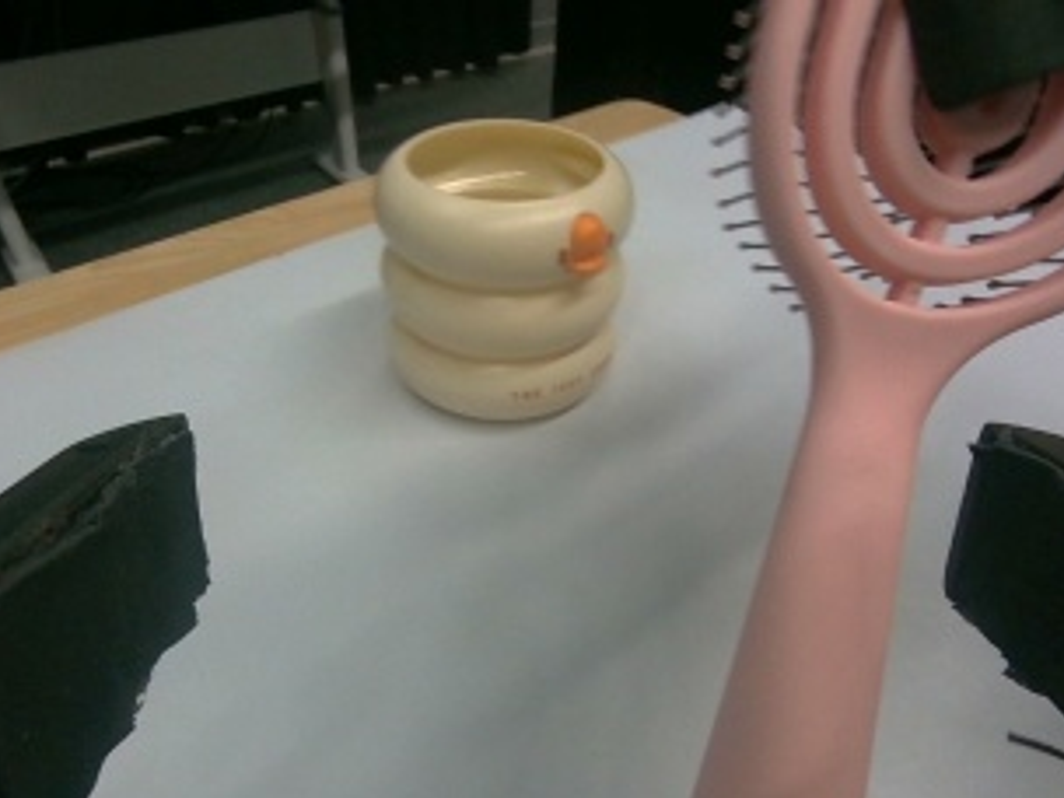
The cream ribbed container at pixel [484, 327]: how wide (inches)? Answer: Roughly 3.8 inches.
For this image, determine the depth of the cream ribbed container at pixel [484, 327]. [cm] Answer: I'd estimate 29.1 centimeters.
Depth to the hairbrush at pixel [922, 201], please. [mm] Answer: I'd estimate 122 millimeters.
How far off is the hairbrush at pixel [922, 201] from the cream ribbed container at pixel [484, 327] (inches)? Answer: approx 7.3 inches
